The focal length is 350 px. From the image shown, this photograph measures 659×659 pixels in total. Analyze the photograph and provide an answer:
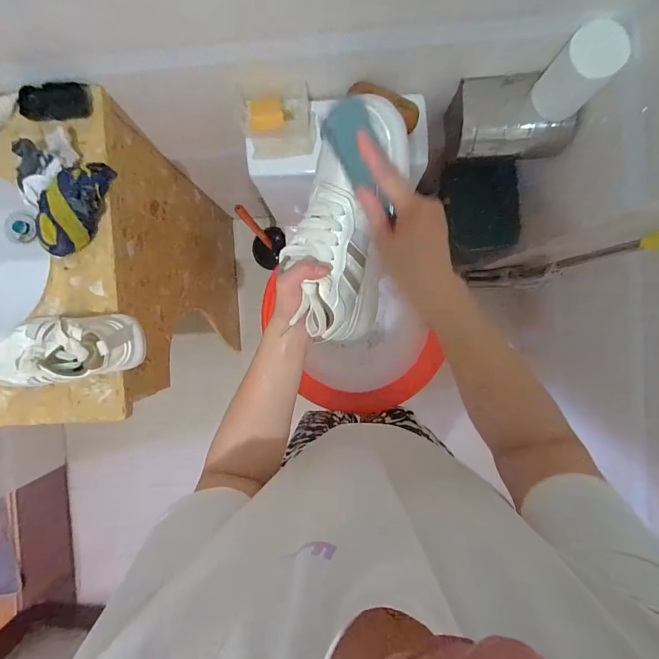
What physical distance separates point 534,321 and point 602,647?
1.02 m

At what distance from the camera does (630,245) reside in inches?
28.18

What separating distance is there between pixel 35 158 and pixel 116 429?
4.106 ft

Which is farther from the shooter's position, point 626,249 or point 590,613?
point 626,249

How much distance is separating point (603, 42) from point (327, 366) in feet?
2.59

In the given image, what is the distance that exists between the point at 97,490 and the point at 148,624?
63.28 inches

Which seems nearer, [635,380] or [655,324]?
[655,324]

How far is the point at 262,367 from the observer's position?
0.40 metres

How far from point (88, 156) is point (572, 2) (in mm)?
792

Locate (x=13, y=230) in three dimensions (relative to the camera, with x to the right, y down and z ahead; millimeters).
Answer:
(-696, -216, 774)

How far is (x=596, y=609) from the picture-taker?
8.00 inches

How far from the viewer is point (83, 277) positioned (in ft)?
2.01

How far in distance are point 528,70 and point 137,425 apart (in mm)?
1712

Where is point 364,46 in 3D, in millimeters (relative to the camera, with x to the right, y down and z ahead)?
(61, -484, 603)

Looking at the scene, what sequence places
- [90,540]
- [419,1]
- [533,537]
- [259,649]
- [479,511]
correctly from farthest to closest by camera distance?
1. [90,540]
2. [419,1]
3. [479,511]
4. [533,537]
5. [259,649]

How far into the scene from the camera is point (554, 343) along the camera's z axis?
102.9 centimetres

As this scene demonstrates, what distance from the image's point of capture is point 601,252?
0.80 m

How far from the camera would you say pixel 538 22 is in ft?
1.78

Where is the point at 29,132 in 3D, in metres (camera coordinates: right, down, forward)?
(-0.503, -0.330, 0.591)

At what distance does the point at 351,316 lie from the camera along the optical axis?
435mm

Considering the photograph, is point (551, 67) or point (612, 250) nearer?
point (551, 67)

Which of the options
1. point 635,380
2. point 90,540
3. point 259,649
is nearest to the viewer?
point 259,649

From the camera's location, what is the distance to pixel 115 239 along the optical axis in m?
0.61
